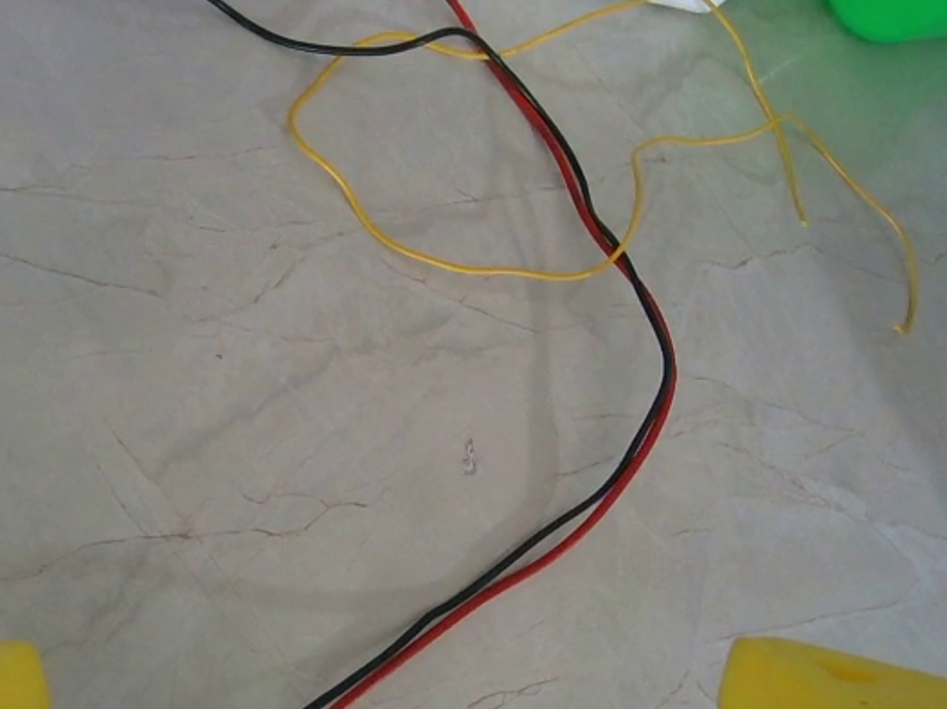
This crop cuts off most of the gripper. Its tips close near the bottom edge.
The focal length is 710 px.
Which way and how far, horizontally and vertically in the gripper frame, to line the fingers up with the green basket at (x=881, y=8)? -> Right 9.5 in, up 3.9 in
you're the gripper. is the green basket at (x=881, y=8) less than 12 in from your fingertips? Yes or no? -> No
